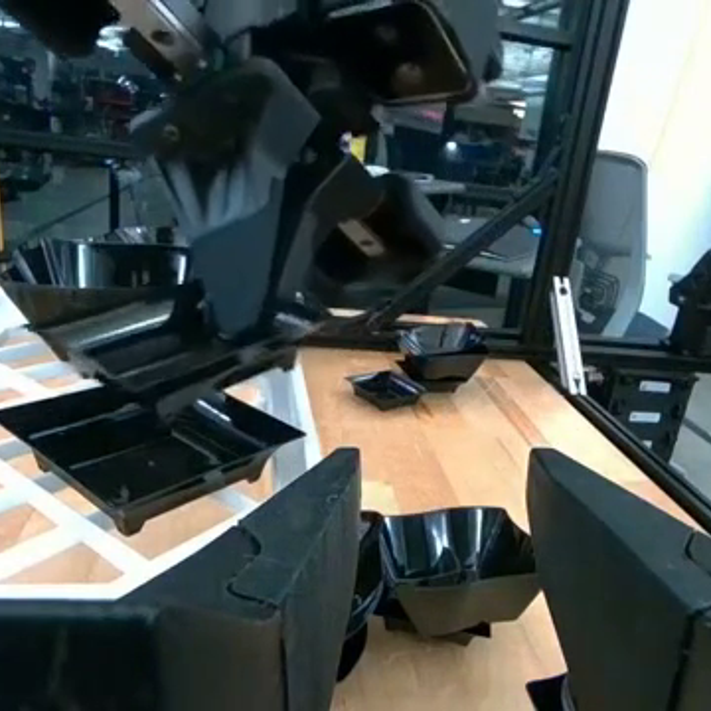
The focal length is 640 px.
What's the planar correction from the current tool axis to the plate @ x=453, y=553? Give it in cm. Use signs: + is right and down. (2.4, 16.0)
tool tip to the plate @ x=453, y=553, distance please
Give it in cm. 25.1
